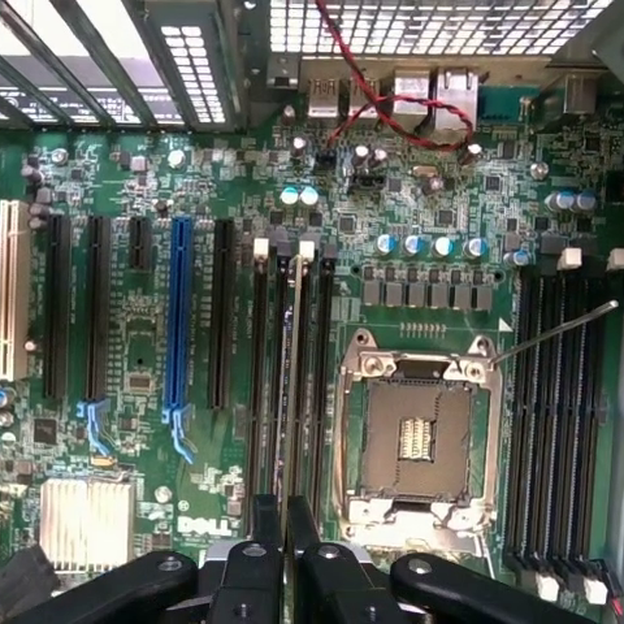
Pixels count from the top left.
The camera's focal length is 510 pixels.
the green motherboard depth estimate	25.4 cm
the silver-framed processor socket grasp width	7.8 cm
